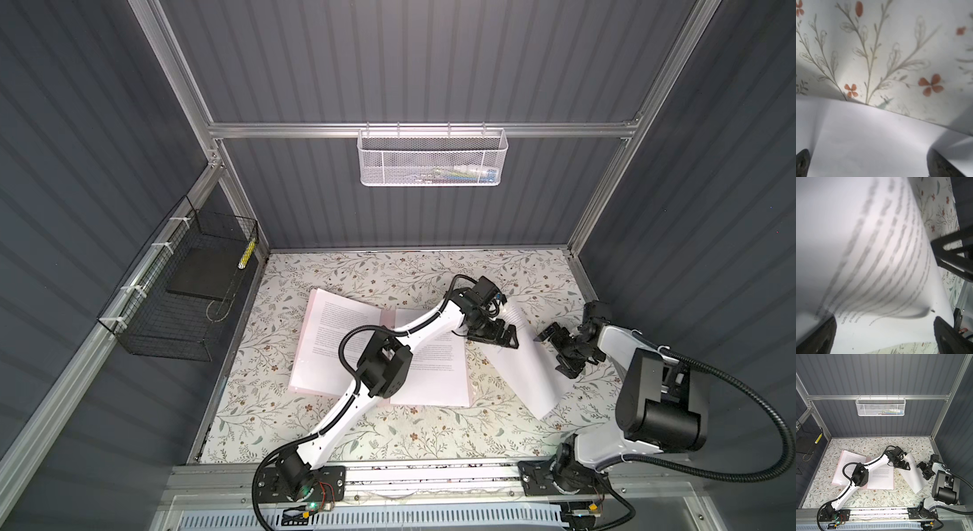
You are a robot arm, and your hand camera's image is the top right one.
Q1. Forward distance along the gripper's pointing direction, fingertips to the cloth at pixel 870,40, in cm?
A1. 2.4 centimeters

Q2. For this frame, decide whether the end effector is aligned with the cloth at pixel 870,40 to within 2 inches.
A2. No

